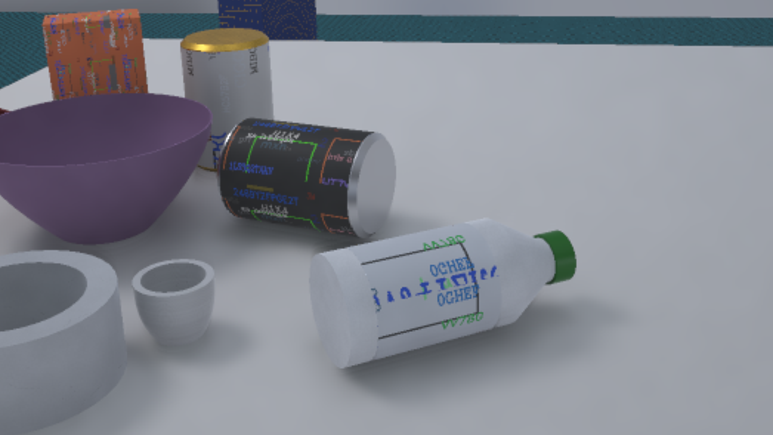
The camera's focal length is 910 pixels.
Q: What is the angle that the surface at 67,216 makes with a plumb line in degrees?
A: 36 degrees
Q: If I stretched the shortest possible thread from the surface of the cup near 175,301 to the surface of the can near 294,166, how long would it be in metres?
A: 0.104 m
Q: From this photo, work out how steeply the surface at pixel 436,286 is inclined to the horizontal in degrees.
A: 61 degrees
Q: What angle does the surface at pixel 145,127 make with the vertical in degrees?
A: 29 degrees
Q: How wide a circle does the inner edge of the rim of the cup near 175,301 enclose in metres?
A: 0.036 m
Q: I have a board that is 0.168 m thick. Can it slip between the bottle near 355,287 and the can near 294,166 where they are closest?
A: no
